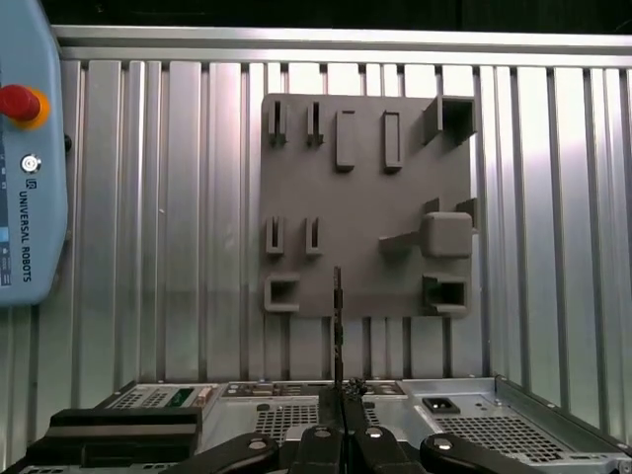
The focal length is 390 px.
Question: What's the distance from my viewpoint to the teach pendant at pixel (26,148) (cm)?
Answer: About 34.1cm.

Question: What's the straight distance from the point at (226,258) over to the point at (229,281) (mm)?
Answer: I'd say 23mm.

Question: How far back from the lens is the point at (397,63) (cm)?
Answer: Its depth is about 40.0cm.

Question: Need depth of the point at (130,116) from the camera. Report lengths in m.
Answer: Depth: 0.382m.

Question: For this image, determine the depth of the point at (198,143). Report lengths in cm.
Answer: It's 38.4cm away.

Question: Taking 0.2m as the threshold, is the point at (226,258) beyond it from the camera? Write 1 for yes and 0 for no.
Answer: 1

